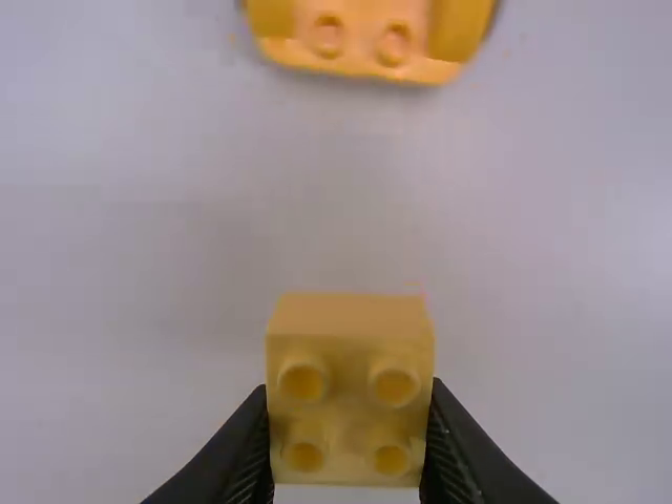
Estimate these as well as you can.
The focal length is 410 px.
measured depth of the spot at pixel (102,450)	157 millimeters.
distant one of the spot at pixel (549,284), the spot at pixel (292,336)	The spot at pixel (549,284).
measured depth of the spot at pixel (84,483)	162 millimeters.
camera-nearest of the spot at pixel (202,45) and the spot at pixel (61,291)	The spot at pixel (202,45).
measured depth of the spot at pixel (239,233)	133 millimeters.
